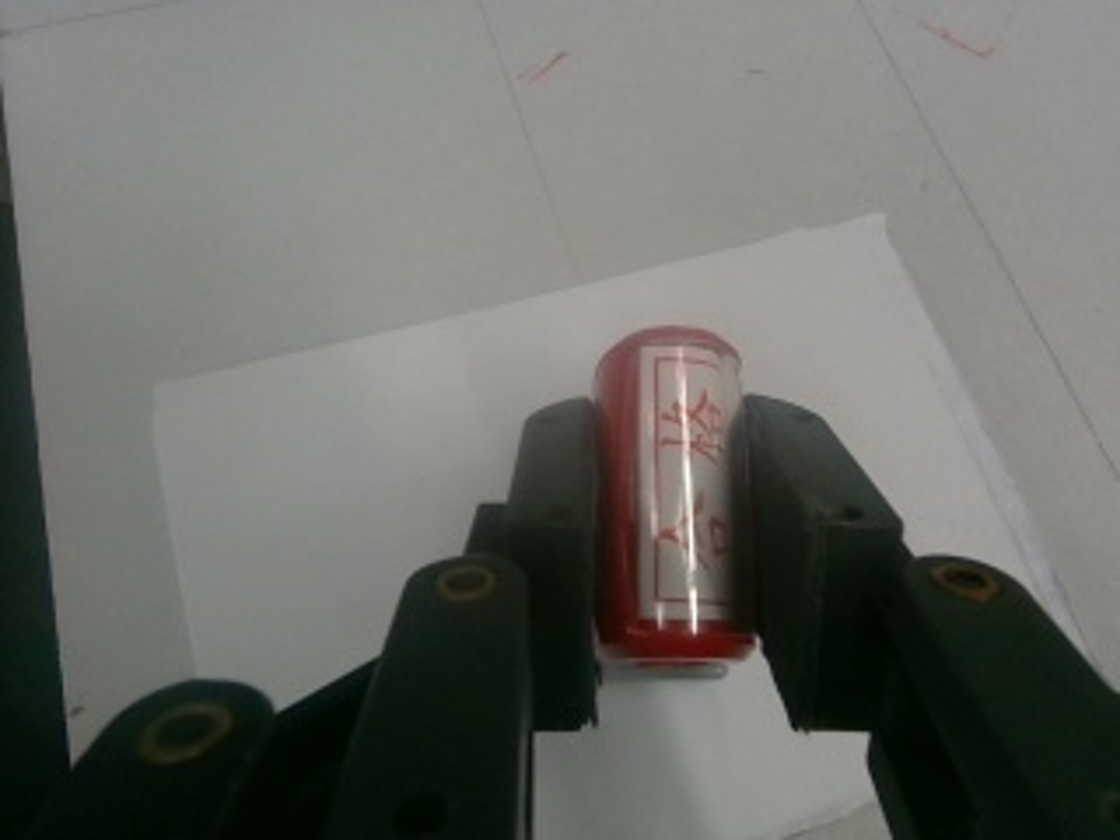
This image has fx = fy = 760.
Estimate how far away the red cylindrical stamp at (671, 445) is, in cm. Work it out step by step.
Real size ≈ 4.1 cm
Endpoints: (670, 327), (675, 663)
Size in the image = √((675 - 670)² + (663 - 327)²) = 336 px
Depth = focal length · real size / size in the image = 760 · 4.1 / 336 = 9.3 cm
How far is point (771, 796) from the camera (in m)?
0.13
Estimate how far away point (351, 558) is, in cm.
13.7
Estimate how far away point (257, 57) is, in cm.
17.1
